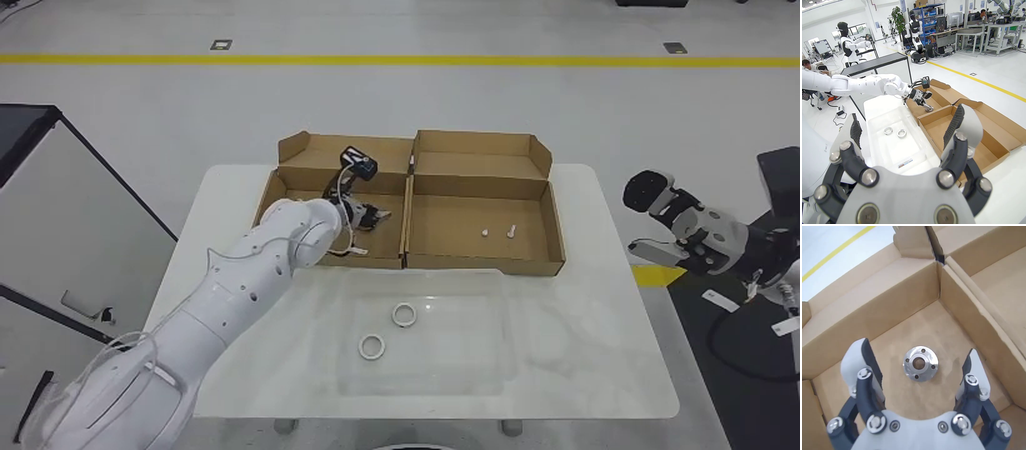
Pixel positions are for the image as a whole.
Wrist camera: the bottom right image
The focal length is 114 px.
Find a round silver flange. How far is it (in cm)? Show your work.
Position in the image: (920, 363)
Endpoints: (908, 351), (933, 376)
Size in the image = √((933 − 908)² + (376 − 351)²) = 35 px
Real size ≈ 5.6 cm
Distance from the camera = focal length × real size / size in the image = 114 × 5.6 / 35 = 18.2 cm
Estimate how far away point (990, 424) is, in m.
0.069
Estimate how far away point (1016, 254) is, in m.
0.192
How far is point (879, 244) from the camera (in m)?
1.239
